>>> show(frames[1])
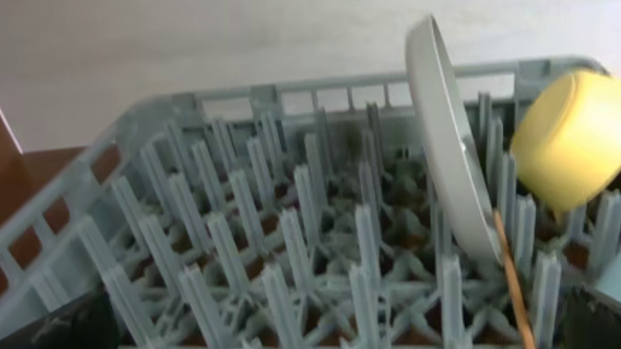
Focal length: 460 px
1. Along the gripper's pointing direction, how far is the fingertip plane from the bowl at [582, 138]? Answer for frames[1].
9.0 inches.
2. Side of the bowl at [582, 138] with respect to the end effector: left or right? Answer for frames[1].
Right.
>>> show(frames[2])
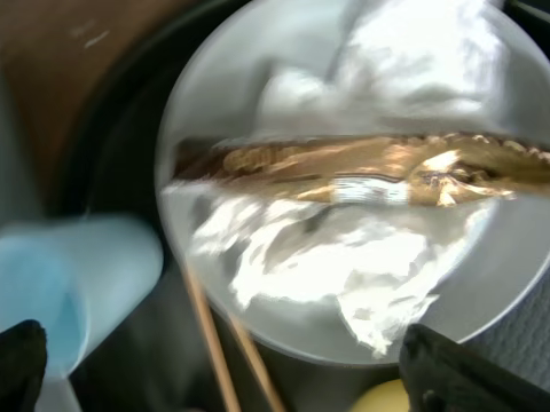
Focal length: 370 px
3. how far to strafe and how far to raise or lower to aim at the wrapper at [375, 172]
2.5 inches to the right, then 0.7 inches up.
